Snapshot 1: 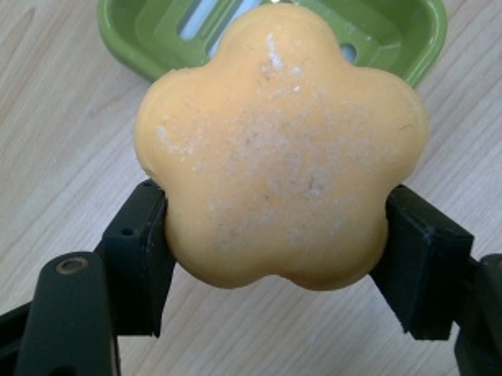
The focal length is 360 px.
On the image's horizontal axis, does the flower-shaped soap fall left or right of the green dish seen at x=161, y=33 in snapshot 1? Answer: right
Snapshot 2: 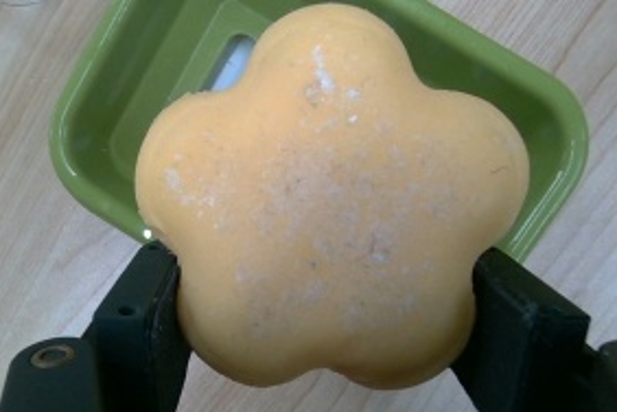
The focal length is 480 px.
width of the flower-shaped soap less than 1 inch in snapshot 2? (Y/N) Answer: N
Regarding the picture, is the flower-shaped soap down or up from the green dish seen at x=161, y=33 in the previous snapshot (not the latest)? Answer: down
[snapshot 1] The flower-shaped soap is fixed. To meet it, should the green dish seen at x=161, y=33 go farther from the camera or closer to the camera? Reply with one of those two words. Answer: closer
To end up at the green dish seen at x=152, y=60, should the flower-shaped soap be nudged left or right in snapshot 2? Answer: left
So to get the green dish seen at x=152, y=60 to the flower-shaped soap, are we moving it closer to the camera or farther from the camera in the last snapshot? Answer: closer
